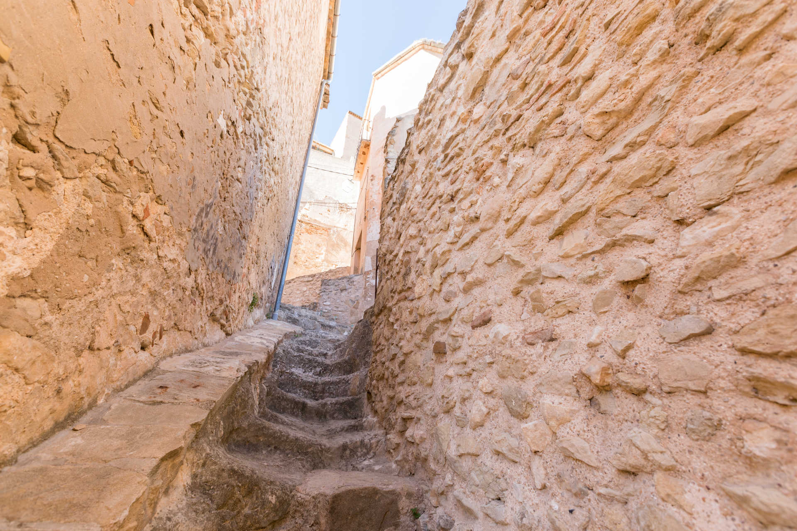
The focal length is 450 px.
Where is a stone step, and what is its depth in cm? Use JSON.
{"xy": [305, 445], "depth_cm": 284.0}
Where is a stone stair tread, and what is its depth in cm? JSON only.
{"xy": [301, 434], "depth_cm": 293.0}
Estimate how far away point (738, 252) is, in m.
1.63
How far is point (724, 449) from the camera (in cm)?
158.0
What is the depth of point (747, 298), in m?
1.60
